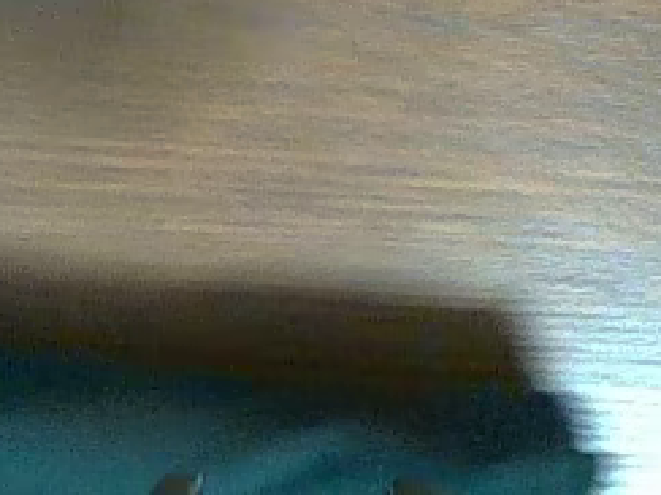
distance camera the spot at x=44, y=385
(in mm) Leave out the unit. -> 159
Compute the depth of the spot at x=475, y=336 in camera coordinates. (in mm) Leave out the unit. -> 158
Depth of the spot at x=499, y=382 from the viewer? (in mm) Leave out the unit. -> 159
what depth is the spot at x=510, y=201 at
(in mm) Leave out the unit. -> 153
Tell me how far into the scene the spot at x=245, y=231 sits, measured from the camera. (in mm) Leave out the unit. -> 154
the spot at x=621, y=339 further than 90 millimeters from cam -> yep
